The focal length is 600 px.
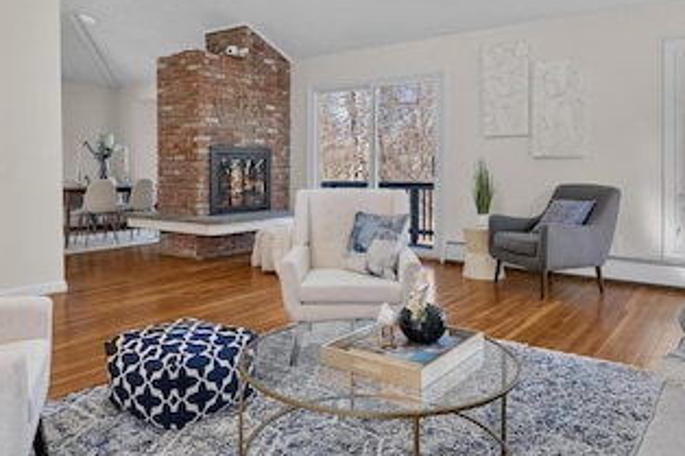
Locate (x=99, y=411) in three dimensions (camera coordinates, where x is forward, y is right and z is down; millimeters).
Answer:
(2659, -1026, 748)

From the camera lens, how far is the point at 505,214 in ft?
18.9

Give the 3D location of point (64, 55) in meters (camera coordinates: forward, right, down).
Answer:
(8.33, -4.03, -2.52)

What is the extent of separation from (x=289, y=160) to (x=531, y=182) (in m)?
3.12

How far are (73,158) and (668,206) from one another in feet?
27.2

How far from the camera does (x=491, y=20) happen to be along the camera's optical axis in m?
5.56

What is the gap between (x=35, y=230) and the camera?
4.63 meters

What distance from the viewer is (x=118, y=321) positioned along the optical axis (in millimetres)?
4050

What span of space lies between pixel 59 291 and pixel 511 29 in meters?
4.61

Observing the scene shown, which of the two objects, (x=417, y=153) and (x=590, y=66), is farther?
(x=417, y=153)

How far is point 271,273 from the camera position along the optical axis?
5755 millimetres

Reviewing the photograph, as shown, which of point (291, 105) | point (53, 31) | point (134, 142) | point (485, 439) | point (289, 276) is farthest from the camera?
point (134, 142)

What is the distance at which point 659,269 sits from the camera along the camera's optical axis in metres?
5.09

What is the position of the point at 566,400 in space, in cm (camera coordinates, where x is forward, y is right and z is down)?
(278, 98, 73)

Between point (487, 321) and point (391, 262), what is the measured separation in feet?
3.53

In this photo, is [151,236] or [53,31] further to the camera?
[151,236]

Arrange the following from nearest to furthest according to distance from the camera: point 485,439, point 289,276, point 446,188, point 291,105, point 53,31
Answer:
point 485,439, point 289,276, point 53,31, point 446,188, point 291,105

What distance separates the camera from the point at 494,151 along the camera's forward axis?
19.3ft

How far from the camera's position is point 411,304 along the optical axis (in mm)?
2245

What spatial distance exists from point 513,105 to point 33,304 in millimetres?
4634

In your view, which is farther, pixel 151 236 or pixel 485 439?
pixel 151 236

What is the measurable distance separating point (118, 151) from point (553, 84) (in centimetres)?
716

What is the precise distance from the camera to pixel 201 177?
6464 millimetres
